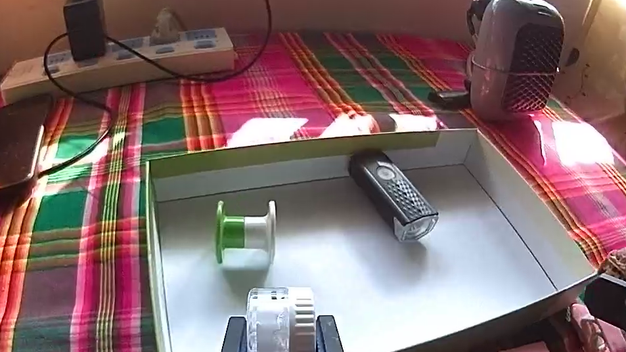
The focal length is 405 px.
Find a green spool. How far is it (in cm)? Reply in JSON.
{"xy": [245, 232], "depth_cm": 20.7}
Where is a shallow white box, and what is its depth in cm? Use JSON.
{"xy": [476, 278], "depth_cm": 22.5}
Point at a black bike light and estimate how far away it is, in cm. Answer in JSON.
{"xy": [394, 194], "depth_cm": 23.8}
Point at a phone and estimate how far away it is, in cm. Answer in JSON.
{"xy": [3, 150], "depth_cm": 27.6}
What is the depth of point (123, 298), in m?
0.206
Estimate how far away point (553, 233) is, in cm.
21.9
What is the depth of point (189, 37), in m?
0.407
